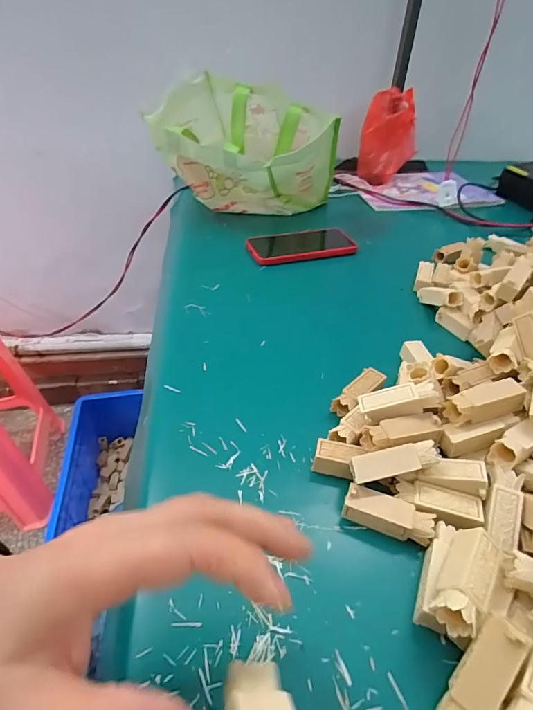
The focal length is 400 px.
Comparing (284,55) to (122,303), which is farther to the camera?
(122,303)

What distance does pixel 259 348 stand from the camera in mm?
451

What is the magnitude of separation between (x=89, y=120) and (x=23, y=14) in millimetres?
248

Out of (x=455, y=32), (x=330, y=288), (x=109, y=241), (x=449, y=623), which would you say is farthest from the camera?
(x=109, y=241)

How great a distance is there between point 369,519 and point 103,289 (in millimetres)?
1104

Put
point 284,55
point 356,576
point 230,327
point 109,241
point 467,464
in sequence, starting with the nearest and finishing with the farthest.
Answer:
point 356,576 < point 467,464 < point 230,327 < point 284,55 < point 109,241

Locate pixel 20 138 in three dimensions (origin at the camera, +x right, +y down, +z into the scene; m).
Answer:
(-0.534, -0.470, 0.869)

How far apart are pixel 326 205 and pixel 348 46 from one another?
0.272m

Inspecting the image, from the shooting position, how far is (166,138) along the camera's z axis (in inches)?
24.83

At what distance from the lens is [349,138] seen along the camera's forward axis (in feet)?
3.448

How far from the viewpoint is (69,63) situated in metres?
0.638

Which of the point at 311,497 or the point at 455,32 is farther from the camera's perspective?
the point at 455,32

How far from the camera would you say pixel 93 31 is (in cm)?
53.5

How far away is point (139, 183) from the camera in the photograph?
94.4cm

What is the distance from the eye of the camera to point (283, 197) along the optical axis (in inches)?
29.65

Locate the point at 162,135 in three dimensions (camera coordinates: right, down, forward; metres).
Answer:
(-0.165, -0.348, 0.633)

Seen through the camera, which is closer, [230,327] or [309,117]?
[230,327]

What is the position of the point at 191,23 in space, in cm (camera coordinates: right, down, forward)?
(-8.8, -38.9, 46.9)

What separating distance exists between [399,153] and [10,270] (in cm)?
107.2

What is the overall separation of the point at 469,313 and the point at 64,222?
1026 millimetres

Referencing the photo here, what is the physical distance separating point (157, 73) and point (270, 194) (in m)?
0.261

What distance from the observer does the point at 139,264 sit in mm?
1164

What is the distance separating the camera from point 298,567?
26.7 cm
